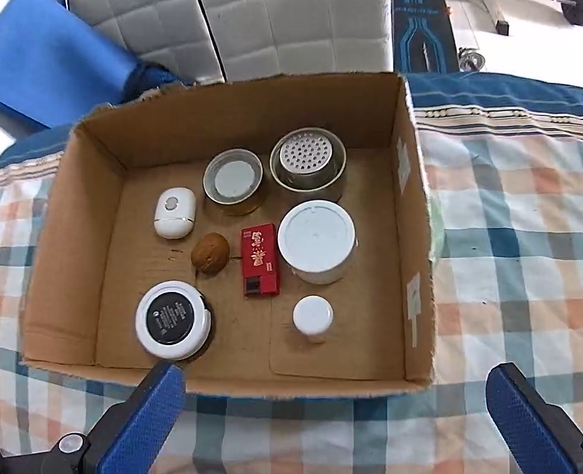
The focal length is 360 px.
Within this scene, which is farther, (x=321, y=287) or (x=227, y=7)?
(x=227, y=7)

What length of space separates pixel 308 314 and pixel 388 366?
86 millimetres

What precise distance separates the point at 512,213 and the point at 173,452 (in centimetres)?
40.6

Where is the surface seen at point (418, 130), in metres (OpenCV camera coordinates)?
(0.135, -0.117, 0.365)

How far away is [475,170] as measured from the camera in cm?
33.9

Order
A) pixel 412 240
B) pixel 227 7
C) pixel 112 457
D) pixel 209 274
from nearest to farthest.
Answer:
pixel 112 457 → pixel 412 240 → pixel 209 274 → pixel 227 7

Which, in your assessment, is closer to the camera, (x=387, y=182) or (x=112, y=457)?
(x=112, y=457)

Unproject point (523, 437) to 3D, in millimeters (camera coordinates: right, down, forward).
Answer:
(62, 54, 73)

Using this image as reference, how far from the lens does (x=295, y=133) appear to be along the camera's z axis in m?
0.33

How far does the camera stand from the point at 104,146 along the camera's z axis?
37.3cm

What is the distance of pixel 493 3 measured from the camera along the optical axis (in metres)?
1.40

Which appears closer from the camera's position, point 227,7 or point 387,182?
point 387,182

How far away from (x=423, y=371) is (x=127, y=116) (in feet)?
1.14

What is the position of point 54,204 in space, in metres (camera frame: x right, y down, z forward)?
(-0.231, -0.035, 0.299)

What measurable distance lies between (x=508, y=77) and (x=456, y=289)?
28.1 centimetres

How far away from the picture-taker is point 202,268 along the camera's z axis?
337mm

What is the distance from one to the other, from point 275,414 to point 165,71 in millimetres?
876

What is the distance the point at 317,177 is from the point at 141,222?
208 millimetres

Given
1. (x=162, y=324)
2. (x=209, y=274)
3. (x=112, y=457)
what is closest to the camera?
(x=112, y=457)

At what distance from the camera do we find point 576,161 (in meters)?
0.30

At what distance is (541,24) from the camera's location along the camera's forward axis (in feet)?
4.46

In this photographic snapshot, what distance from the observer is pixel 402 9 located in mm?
1255

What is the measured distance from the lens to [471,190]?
33.3 cm
